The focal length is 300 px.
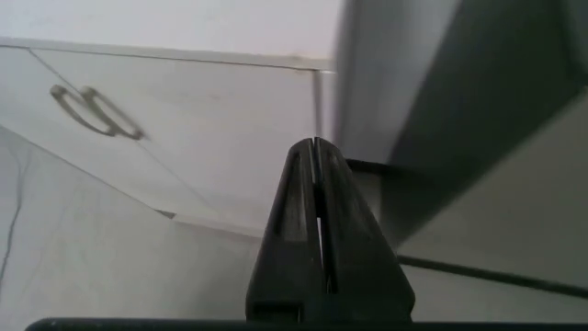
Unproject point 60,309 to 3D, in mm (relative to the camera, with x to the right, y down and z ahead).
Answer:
(-808, 515, 1048)

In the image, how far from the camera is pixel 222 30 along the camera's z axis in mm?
289

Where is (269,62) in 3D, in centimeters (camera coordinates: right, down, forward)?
(-1.9, -9.1, 27.3)

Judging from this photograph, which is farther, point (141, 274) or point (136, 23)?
point (141, 274)

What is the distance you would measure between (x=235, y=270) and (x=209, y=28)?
90.0 centimetres

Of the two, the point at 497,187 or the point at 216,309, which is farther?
the point at 216,309

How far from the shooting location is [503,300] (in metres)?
0.916

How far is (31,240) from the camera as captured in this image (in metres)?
1.156

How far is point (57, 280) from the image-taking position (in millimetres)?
1088

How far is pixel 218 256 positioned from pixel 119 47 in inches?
34.76

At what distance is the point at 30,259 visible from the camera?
3.704 feet

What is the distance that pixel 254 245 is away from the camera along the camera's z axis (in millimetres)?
1052

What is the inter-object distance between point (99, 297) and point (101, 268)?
3.80 inches

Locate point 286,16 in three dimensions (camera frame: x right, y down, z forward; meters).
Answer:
(-0.004, -0.143, 0.290)

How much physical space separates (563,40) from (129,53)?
1.281ft

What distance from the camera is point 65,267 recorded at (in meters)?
1.104

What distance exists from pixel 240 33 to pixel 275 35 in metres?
0.034

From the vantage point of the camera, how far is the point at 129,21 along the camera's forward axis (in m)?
0.309

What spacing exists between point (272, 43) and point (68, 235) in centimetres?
126.5

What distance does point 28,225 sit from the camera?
117.9 cm

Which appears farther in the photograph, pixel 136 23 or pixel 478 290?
pixel 478 290
